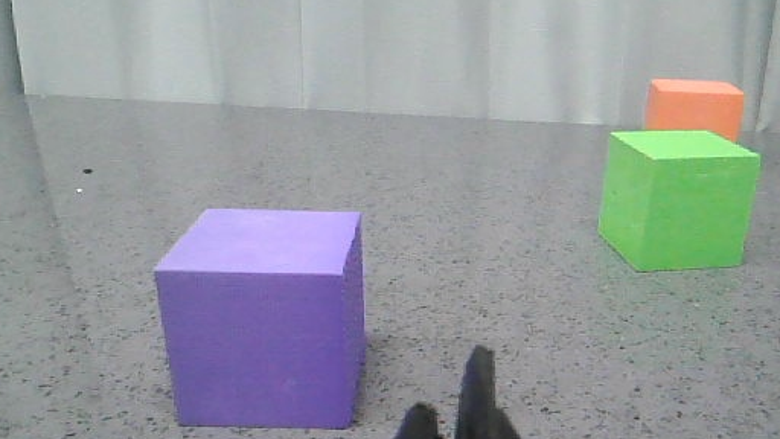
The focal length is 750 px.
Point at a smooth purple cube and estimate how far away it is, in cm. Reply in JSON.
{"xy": [267, 317], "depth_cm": 24.4}
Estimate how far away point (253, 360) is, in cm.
25.0
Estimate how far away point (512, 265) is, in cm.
40.2
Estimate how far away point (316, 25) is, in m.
0.720
